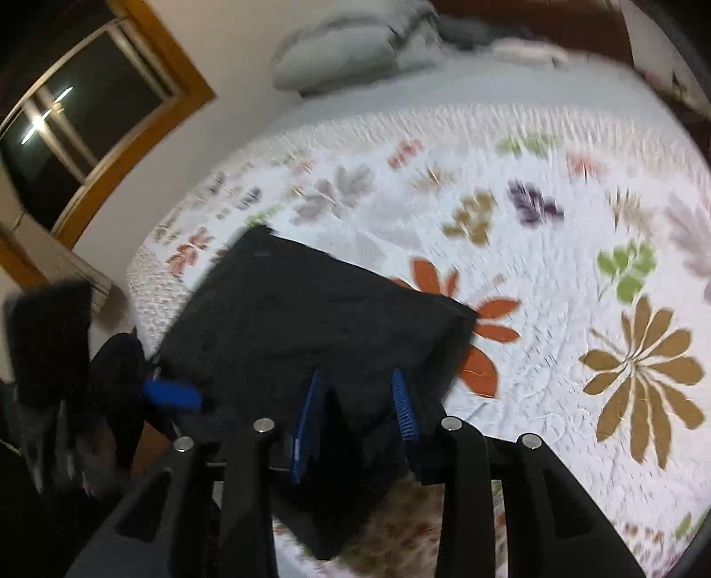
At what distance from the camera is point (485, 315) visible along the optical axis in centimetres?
20.2

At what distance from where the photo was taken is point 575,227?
197mm

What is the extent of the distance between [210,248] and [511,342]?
0.585m

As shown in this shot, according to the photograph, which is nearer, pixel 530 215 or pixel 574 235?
pixel 574 235

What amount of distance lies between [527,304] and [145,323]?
712 mm

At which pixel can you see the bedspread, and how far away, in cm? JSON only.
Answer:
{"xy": [556, 222], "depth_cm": 21.2}

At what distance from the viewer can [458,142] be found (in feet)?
1.309

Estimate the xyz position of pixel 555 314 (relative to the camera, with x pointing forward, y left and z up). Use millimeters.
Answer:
(167, -153, -10)

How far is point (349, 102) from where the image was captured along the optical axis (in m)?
0.813

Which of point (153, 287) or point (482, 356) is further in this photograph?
point (153, 287)

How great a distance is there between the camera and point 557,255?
0.627 ft

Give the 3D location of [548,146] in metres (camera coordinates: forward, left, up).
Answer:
(0.294, -0.302, 0.241)

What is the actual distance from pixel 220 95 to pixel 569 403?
203.1 cm

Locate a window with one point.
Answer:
(67, 120)

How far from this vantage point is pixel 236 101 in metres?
1.319

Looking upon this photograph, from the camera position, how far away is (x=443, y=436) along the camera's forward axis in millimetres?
72

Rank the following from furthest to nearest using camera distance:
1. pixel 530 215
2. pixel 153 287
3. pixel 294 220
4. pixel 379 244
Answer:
1. pixel 153 287
2. pixel 294 220
3. pixel 379 244
4. pixel 530 215

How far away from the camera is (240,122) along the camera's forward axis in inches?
55.78

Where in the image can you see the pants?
(320, 311)

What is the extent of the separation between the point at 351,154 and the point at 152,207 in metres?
1.361
